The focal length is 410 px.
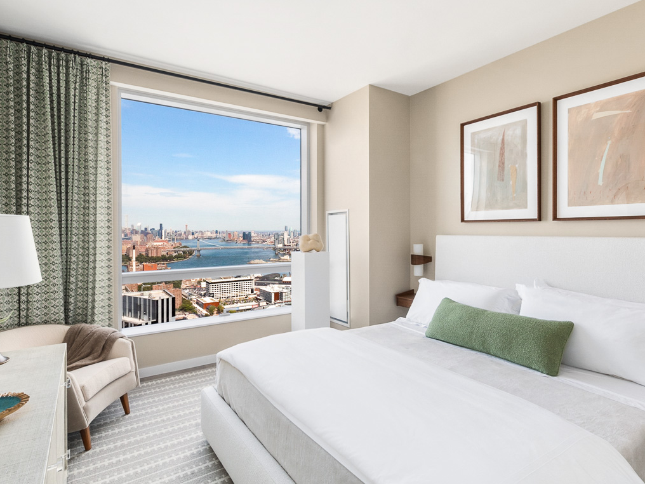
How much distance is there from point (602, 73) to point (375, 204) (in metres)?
1.99

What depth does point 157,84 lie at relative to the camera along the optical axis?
3.70 m

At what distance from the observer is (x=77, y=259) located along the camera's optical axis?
330 centimetres

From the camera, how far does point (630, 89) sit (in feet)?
7.81

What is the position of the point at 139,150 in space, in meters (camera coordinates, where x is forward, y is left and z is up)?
(3.85, 1.58, 0.79)

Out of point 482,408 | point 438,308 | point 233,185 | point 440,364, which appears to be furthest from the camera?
point 233,185

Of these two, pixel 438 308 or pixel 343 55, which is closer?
pixel 438 308

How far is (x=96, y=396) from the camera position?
8.38 ft

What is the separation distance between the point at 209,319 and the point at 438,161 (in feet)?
8.80

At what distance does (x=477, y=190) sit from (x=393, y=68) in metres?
1.25

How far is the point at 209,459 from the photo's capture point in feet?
7.57

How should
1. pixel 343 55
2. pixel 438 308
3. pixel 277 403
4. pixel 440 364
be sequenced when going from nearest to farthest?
pixel 277 403
pixel 440 364
pixel 438 308
pixel 343 55

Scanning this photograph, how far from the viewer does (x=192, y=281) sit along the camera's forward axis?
13.4ft

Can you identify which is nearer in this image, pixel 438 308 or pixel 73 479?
pixel 73 479

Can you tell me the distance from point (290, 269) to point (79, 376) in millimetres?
2383

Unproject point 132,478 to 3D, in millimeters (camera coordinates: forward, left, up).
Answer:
(2151, 977, -1243)

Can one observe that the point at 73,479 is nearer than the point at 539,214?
Yes

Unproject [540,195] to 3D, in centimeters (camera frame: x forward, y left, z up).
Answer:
(289, -163, 34)

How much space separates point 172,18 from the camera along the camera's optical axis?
9.43 ft

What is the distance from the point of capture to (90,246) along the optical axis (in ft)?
11.0

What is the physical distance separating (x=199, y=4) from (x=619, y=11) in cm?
261

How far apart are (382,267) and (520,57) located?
2.07 m

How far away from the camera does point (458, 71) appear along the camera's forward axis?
137 inches
